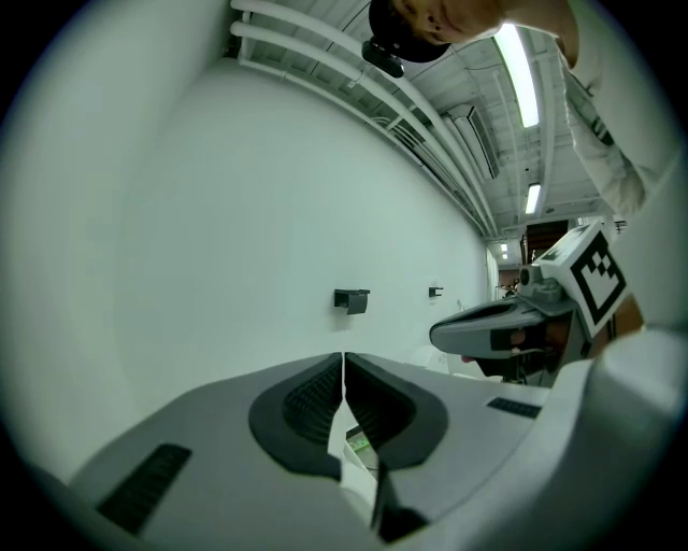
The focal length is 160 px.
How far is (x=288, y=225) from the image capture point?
0.74m

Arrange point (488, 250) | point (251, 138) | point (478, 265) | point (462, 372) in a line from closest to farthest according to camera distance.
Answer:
1. point (251, 138)
2. point (462, 372)
3. point (478, 265)
4. point (488, 250)

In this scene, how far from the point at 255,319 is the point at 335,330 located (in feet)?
1.40

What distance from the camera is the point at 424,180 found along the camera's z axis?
5.174 ft

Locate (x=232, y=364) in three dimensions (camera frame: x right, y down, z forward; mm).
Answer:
(-476, 397, 566)

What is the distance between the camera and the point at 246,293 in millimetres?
628

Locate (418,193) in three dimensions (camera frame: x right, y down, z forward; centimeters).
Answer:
(78.2, -82.2, 146.8)

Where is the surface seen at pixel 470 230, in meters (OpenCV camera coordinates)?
(2.366, -0.784, 2.480)

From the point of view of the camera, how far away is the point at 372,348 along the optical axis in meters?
1.00

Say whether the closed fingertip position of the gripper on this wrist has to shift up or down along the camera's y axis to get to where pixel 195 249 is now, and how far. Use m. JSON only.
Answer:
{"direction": "up", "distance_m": 0.151}

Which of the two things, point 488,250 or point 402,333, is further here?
point 488,250

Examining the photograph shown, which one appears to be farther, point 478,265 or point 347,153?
point 478,265

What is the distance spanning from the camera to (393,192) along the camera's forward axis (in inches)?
48.35

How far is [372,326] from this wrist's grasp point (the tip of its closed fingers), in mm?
966

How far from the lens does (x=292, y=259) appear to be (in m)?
0.75

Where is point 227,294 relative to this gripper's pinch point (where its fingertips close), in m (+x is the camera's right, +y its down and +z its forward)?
(-0.485, 0.035, 0.473)

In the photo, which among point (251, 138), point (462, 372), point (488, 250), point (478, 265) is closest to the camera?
point (251, 138)

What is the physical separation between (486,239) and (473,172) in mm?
2568

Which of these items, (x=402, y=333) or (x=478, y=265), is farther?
(x=478, y=265)

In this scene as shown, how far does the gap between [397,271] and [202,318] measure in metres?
1.19

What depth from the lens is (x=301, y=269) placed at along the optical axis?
2.537ft

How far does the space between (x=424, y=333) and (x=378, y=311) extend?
0.69 meters

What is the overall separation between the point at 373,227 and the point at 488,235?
3.90 meters

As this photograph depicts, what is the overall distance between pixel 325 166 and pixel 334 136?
317 mm

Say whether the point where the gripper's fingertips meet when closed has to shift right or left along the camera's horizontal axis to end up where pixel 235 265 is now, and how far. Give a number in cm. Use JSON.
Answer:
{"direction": "left", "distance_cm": 45.8}

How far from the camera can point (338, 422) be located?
80.9 cm

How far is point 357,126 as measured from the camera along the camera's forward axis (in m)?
1.06
